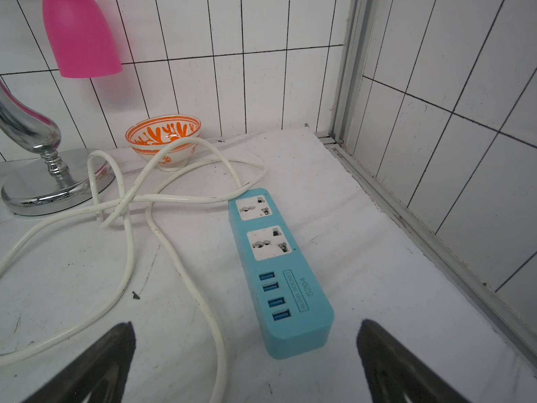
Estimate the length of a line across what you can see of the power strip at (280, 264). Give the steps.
Real size ~ 15.9 cm
Edge pixels: (258, 188), (306, 351)
Apparent size = sqrt((306 - 258)**2 + (351 - 188)**2) = 170 px
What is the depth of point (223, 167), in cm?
37.0
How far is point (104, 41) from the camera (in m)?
0.314
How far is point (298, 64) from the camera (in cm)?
40.2
